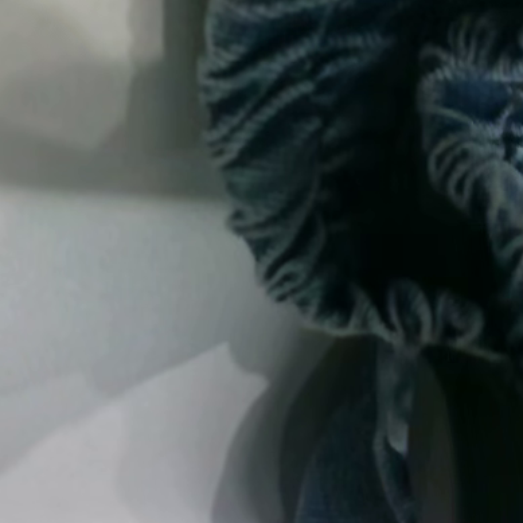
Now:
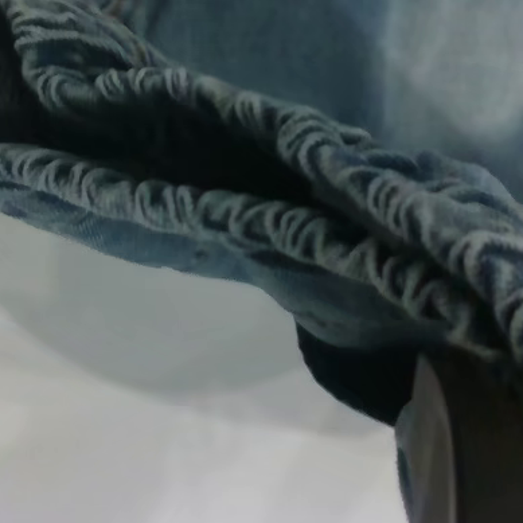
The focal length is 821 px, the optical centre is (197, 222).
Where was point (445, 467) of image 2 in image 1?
on the gripper
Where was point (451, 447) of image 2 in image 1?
on the gripper
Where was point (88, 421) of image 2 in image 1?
out of view
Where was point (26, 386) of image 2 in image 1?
out of view
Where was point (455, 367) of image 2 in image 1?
on the gripper
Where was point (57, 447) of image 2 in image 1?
out of view
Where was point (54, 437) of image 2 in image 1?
out of view
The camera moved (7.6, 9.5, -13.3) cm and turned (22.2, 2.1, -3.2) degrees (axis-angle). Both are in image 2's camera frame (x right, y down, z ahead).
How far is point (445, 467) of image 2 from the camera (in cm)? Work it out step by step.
Same point in image 1: it moves with the camera, so can't triangulate
Depth ~ 9.6 cm
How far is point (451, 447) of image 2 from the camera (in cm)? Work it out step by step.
Same point in image 1: it moves with the camera, so can't triangulate
Depth ~ 9.7 cm
